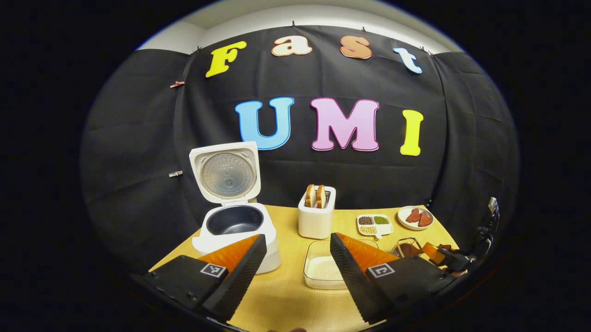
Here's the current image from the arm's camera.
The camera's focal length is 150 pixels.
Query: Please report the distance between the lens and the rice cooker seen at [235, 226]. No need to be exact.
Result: Close to 514 millimetres.
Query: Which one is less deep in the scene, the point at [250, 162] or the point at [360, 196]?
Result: The closer one is the point at [250, 162].
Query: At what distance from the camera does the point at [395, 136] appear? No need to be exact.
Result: 612 millimetres, roughly.
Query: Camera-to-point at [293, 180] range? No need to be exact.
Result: Around 800 millimetres.
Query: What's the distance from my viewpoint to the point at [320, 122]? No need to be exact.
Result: 684 millimetres or so.
